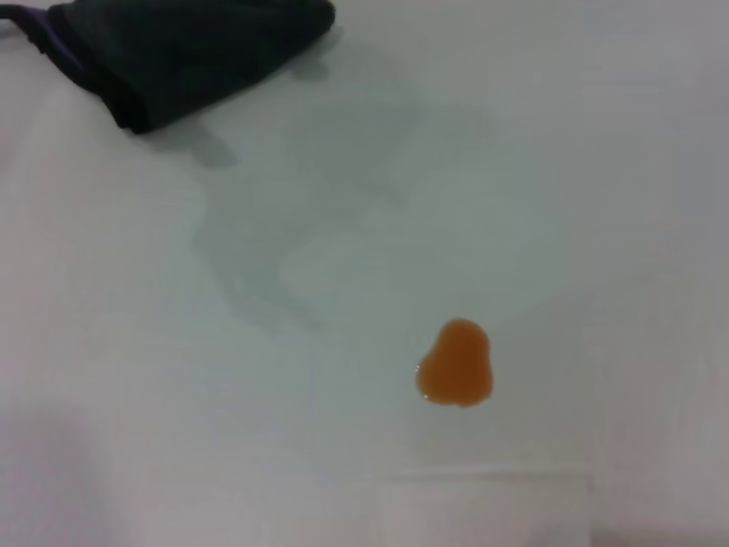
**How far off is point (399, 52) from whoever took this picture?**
I'd say 35.5 cm.

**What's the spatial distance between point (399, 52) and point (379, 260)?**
About 12.0 cm.

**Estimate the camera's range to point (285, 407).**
Roughly 27.5 cm.

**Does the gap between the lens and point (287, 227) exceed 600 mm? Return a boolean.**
False

